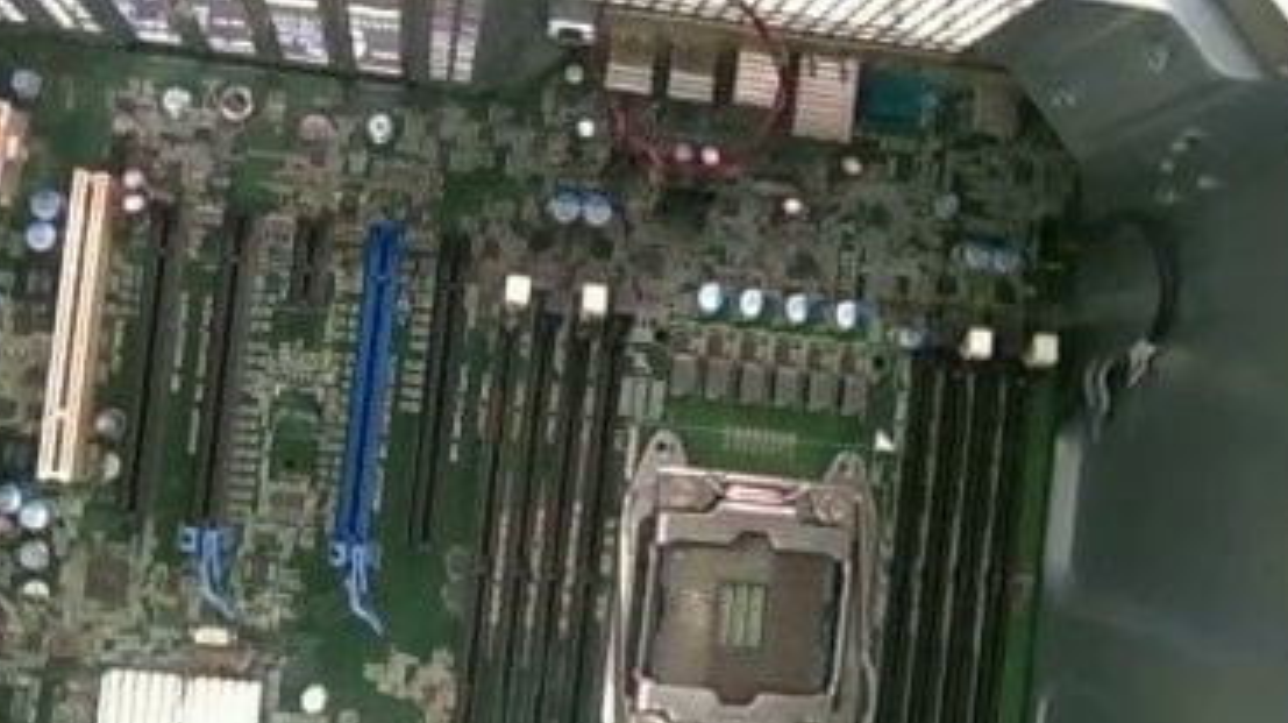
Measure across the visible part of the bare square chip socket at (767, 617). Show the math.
Real size ≈ 7.7 cm
Endpoints: (614, 606), (868, 625)
Size in the image = √((868 - 614)² + (625 - 606)²) = 255 px
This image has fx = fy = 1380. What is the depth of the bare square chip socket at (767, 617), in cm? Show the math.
Distance from the camera = focal length · real size / size in the image = 1380 · 7.7 / 255 = 41.7 cm
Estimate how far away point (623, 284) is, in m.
0.401
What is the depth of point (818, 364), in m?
0.409
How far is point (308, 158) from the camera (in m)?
0.397
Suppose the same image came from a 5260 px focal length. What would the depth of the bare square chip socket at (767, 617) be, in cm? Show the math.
Distance from the camera = focal length · real size / size in the image = 5260 · 7.7 / 255 = 158.8 cm
